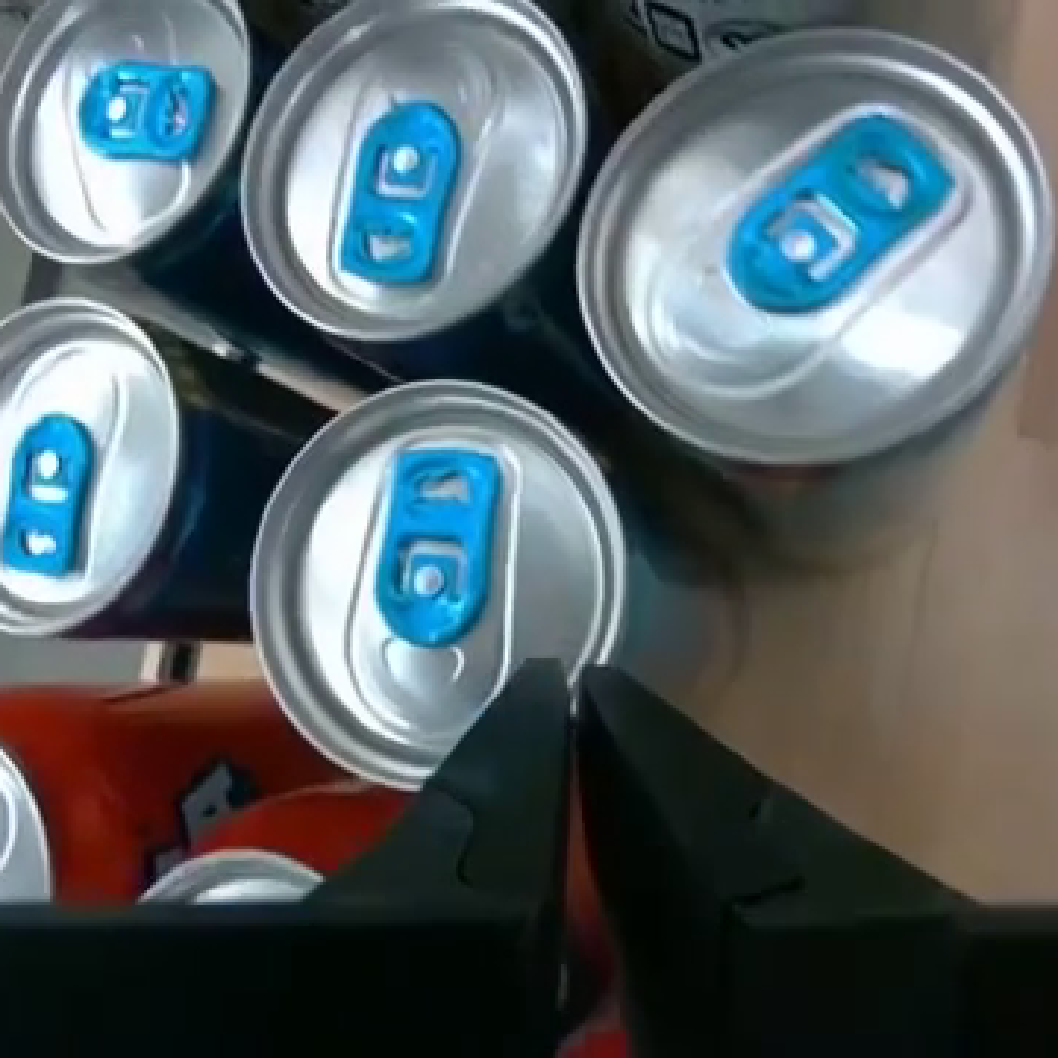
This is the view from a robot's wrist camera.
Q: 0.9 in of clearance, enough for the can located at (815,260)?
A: No.
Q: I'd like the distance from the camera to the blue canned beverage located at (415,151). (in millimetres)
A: 126 mm.
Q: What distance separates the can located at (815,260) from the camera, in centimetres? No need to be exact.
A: 11 cm.
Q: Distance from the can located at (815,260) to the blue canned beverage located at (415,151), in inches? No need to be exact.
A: 2 in.
